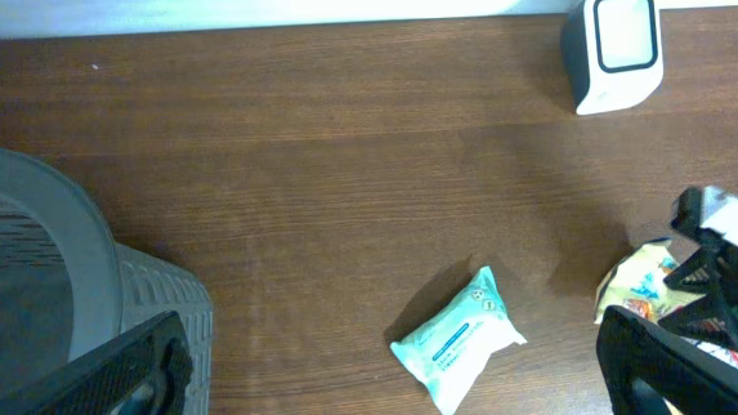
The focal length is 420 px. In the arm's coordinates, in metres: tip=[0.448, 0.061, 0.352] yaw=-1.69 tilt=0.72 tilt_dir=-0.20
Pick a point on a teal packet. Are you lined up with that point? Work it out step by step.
Teal packet: pixel (443, 352)
Spot straight below the gripper: (369, 303)
Offset right in the image ≈ 0.075 m
Offset up in the image ≈ -0.045 m
Image right, in the arm's axes = (cos(yaw), sin(yaw)) = (cos(-1.69), sin(-1.69)) = (-0.119, -0.993)
Image up, in the arm's axes = (-sin(yaw), cos(yaw)) = (0.993, -0.119)
Move = offset right × image right + offset up × image up = 0.075 × (-0.119, -0.993) + (-0.045) × (0.993, -0.119) = (-0.054, -0.069) m
Target = tip + move = (0.448, 0.061) + (-0.054, -0.069) = (0.394, -0.008) m
Length of the move = √((-0.054)² + (-0.069)²) = 0.088 m
Lined up (within 0.02 m)? 0.088 ≥ 0.02, so no
